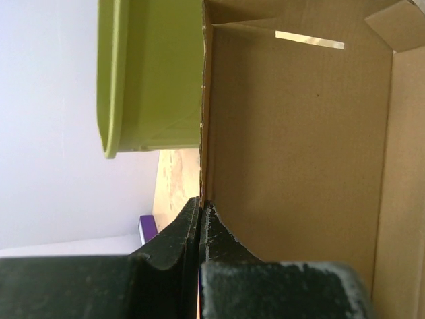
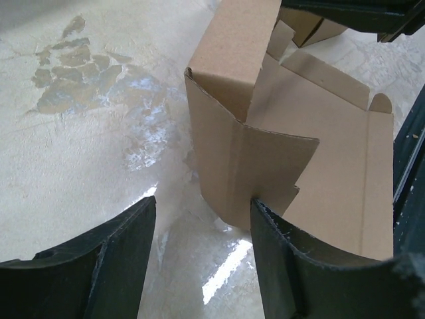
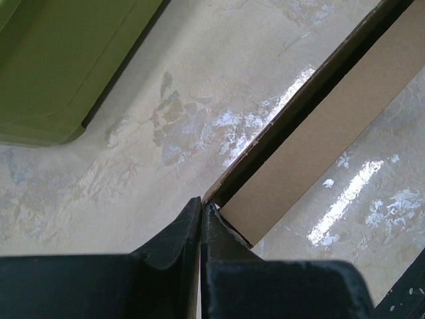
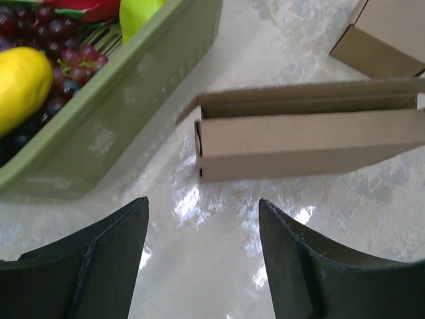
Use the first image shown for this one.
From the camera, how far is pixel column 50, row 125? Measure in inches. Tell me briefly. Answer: Depth: 22.8 in.
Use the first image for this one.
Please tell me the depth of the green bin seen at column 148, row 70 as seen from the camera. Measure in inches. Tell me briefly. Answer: About 11.5 in from the camera.
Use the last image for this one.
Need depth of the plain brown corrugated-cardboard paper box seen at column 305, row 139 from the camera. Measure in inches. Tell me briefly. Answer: 8.0 in or so.
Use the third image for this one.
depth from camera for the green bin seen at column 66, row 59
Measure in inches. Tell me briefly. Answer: 9.3 in or so.
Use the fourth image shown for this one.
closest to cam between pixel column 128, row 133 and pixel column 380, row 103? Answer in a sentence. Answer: That would be pixel column 380, row 103.
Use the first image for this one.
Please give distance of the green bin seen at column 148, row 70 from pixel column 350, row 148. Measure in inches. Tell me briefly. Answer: approx 8.8 in
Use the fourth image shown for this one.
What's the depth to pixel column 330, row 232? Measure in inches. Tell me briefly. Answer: About 12.7 in.
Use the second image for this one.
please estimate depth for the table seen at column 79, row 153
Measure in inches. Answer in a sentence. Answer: I'd estimate 8.0 in.
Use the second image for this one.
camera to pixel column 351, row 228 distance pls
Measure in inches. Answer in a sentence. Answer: The camera is 9.7 in from pixel column 351, row 228.
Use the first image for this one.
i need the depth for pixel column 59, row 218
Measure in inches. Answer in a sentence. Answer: Its depth is about 27.2 in.
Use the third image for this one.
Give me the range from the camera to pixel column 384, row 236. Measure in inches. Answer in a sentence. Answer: I'd estimate 10.1 in.
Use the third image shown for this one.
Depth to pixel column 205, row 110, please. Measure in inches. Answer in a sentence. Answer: The depth is 12.0 in.
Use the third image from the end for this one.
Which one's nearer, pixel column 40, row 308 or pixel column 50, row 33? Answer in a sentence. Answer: Pixel column 40, row 308 is nearer the lens.
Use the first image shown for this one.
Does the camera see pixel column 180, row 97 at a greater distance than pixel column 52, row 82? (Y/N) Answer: N.
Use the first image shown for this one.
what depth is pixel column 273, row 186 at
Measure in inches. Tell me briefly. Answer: Around 6.1 in.
